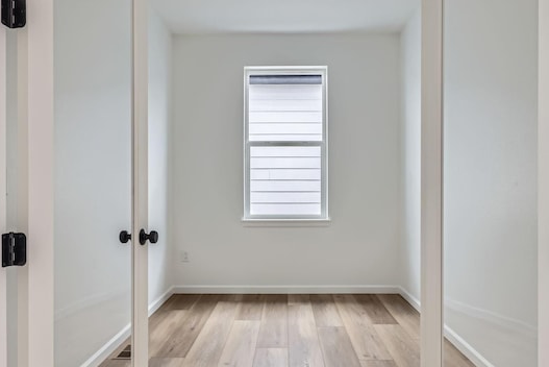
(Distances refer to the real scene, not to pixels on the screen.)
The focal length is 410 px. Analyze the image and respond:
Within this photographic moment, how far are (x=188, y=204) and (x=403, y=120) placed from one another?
2469 millimetres

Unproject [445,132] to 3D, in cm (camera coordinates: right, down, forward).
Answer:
(68, -20, 160)

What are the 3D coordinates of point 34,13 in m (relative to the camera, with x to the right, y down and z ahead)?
(-0.62, -0.44, 1.08)

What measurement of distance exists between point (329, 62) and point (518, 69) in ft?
10.5

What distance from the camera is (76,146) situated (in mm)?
1370

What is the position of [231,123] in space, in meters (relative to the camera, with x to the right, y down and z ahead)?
(-0.47, -0.65, 4.47)

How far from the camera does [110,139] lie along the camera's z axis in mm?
1531

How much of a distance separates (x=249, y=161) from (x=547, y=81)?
3571 millimetres

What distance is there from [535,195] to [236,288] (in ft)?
11.7

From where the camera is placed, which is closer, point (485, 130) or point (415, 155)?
point (485, 130)

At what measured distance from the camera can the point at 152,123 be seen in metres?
3.77

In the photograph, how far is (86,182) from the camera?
4.65ft

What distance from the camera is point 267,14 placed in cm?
395

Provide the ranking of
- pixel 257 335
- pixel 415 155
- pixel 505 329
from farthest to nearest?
pixel 415 155 → pixel 257 335 → pixel 505 329

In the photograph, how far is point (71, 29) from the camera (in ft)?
4.41

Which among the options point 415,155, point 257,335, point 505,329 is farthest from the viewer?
point 415,155

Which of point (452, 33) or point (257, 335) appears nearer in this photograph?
point (452, 33)

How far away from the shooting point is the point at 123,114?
5.21 ft

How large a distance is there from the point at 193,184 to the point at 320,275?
1.71m

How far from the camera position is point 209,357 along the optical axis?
107 inches

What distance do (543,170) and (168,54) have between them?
3943mm

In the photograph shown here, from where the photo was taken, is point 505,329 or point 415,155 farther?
point 415,155

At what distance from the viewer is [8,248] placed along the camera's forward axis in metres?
1.02
